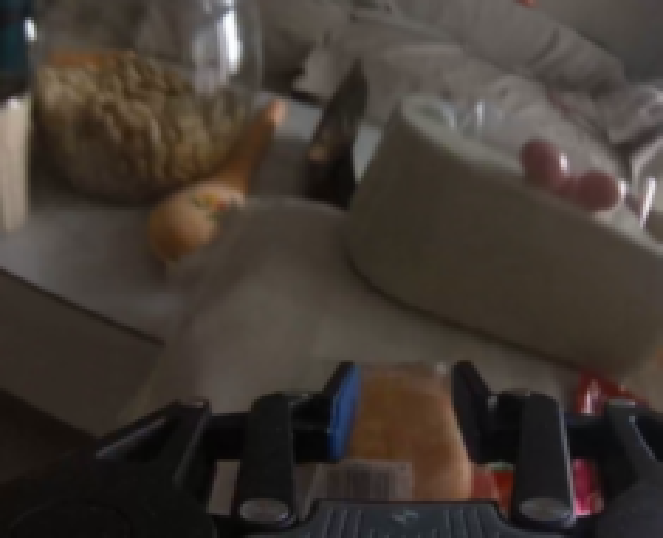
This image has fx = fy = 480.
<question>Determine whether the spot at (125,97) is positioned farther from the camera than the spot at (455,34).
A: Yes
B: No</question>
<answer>B: No</answer>
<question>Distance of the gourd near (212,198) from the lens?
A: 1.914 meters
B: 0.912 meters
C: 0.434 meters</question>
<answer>C: 0.434 meters</answer>
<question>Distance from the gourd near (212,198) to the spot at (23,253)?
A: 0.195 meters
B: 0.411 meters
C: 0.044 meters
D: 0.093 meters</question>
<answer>A: 0.195 meters</answer>
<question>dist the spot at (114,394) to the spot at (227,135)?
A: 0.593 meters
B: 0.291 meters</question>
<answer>B: 0.291 meters</answer>
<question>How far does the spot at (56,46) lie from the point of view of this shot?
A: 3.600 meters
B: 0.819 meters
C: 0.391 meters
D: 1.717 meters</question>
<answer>C: 0.391 meters</answer>
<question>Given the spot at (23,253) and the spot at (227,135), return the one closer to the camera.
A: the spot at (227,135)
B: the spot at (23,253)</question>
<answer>B: the spot at (23,253)</answer>
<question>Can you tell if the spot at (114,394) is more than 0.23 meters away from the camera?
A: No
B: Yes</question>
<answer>B: Yes</answer>
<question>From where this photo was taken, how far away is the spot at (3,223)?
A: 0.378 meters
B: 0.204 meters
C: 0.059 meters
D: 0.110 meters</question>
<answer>A: 0.378 meters</answer>
